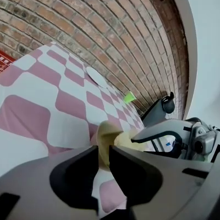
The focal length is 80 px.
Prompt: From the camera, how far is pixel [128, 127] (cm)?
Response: The depth is 41.3 cm.

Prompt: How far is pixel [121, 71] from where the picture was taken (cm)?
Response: Close to 57.6 cm.

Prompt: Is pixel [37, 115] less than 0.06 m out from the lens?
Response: no

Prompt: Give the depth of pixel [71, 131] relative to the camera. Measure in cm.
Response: Somewhere near 16.4 cm.

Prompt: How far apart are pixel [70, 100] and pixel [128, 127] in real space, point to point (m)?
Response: approx 0.308 m

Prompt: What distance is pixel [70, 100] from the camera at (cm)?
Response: Pixel [70, 100] sits about 20.9 cm away.

